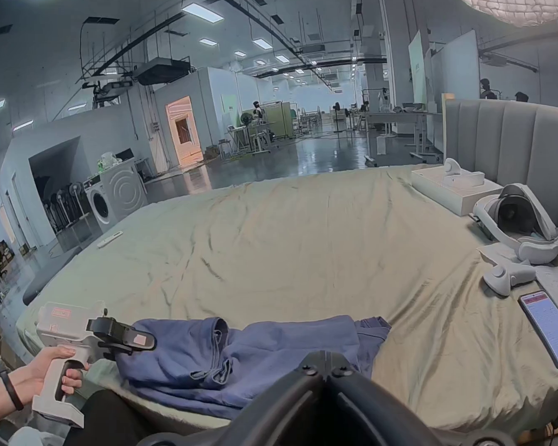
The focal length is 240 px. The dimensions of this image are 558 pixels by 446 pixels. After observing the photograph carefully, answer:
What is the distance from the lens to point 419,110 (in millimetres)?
2875

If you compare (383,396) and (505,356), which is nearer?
(383,396)

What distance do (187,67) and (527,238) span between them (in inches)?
330.79

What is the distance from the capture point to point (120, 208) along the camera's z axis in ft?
8.332

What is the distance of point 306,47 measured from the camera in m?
6.113

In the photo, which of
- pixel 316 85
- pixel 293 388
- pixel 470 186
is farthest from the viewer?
pixel 316 85

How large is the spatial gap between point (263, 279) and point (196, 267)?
0.690 ft

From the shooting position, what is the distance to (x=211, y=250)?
2.145 ft

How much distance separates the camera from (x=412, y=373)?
22.4 cm

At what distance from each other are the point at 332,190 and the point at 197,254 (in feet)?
1.781

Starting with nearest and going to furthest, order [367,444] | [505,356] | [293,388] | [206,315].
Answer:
1. [367,444]
2. [293,388]
3. [505,356]
4. [206,315]

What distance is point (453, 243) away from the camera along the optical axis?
438mm

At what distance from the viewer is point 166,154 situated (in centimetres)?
743.0

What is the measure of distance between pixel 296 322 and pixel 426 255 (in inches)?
12.26

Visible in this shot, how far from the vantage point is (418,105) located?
116.43 inches

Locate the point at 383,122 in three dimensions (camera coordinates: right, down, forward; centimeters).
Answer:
(135.6, -142.9, 287.0)

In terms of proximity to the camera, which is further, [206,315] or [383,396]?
[206,315]

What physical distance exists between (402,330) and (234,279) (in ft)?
1.167

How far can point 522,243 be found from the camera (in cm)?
30.1

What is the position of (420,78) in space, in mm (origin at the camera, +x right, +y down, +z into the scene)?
(2176, -2524, 3025)

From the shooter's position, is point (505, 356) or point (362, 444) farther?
point (505, 356)

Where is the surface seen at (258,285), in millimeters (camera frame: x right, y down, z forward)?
(-43, 126, 469)

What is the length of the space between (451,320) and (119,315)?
697mm
